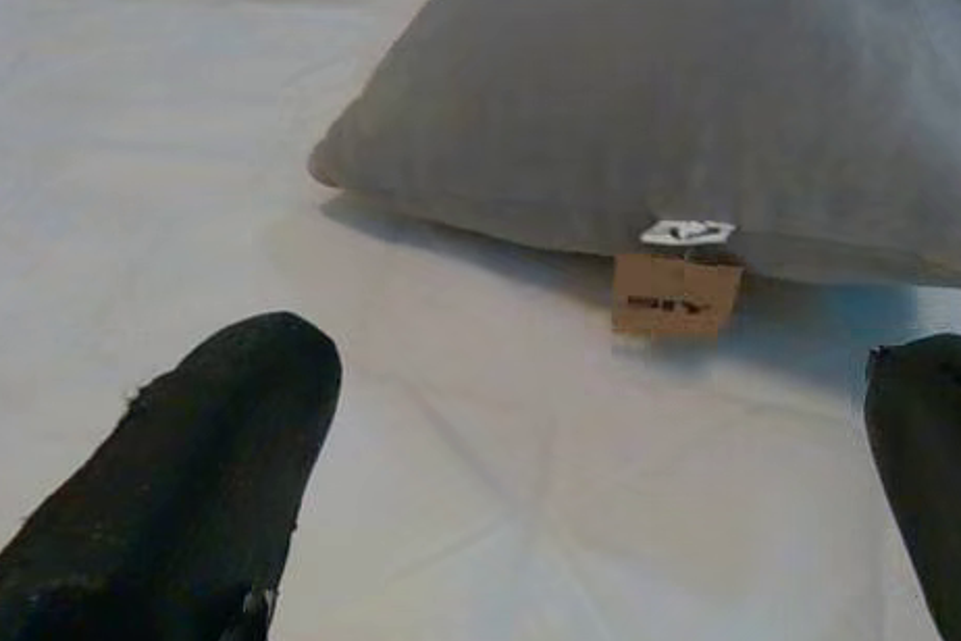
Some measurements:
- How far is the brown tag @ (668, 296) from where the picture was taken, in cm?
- 31 centimetres
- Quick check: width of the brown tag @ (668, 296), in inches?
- 2 inches
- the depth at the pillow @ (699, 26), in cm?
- 28 centimetres
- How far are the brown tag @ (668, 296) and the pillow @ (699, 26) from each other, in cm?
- 9 centimetres
